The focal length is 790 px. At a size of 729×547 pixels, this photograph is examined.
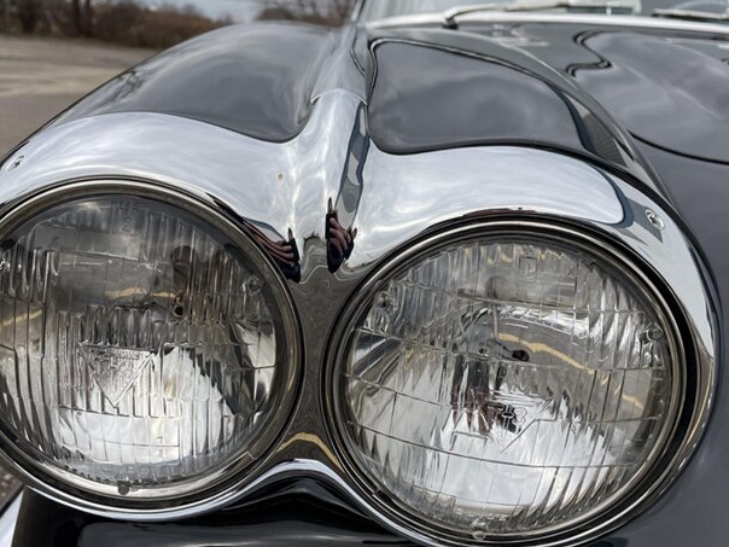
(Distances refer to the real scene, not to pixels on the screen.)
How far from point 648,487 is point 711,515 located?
0.11 meters

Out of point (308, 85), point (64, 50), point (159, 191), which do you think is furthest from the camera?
point (64, 50)

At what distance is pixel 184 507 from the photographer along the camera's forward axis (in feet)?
2.79

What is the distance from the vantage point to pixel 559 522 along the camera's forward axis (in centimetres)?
86

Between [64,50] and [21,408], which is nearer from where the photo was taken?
[21,408]

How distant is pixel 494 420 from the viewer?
0.84 m

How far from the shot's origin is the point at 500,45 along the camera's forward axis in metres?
1.52

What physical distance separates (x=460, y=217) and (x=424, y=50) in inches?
27.0

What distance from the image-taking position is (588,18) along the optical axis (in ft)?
6.98

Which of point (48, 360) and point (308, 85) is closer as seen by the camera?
point (48, 360)

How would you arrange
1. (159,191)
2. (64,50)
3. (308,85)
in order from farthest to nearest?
1. (64,50)
2. (308,85)
3. (159,191)

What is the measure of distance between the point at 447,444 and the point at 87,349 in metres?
0.40

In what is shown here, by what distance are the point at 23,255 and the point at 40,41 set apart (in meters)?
26.4

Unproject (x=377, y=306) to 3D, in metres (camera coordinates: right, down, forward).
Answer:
(0.01, 0.03, 0.82)

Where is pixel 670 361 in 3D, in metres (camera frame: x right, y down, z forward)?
(0.31, 0.09, 0.81)

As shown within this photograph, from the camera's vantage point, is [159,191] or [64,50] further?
[64,50]

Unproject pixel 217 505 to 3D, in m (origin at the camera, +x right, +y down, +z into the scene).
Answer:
(-0.16, 0.25, 0.85)

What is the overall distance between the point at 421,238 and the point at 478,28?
1.42m

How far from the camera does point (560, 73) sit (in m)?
1.29

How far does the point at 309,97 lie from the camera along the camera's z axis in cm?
103

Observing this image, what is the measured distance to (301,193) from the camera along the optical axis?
2.63 ft

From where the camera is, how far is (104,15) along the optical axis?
92.0 feet

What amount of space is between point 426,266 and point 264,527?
349 millimetres
